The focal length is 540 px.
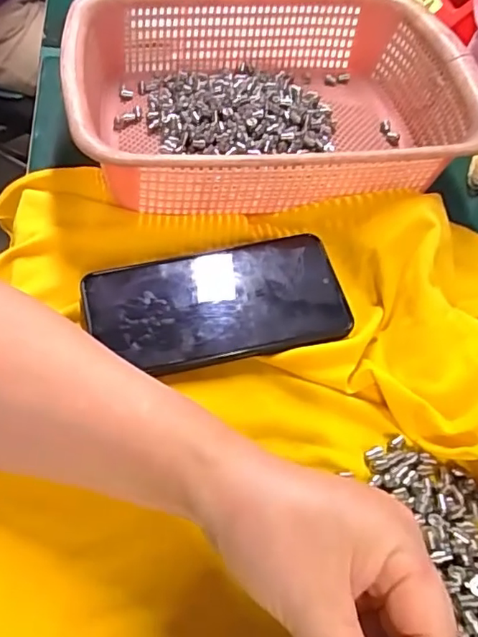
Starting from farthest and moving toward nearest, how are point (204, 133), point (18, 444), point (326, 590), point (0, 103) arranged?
point (0, 103) > point (204, 133) > point (18, 444) > point (326, 590)

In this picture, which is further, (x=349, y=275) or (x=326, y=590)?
(x=349, y=275)

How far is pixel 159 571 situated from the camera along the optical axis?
26.4cm

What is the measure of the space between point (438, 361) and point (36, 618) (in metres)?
0.256

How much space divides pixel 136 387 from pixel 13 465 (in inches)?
3.00

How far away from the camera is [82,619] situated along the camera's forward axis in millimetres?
249

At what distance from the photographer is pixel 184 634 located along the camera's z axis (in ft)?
0.824

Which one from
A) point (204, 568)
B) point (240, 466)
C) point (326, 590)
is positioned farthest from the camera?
point (204, 568)

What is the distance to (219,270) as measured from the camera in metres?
0.424

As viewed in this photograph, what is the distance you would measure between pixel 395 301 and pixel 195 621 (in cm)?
22.4

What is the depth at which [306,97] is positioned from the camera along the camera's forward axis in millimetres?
469

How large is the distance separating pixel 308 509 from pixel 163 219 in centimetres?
23.6

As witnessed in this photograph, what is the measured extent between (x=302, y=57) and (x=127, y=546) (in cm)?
44.2

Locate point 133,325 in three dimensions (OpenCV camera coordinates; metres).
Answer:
(-0.066, 0.004, 0.328)

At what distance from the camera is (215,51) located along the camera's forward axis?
0.487 meters

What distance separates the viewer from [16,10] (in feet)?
3.034

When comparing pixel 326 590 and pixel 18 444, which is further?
pixel 18 444

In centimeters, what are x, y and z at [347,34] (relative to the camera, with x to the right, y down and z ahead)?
(9.3, -25.2, 49.4)

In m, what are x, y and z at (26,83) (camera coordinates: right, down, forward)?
(-0.386, -0.425, 0.936)

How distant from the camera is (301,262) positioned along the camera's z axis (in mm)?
363

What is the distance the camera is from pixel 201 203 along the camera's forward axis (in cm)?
37.6

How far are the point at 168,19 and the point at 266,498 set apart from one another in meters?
0.413

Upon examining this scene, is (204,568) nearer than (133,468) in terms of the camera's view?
No
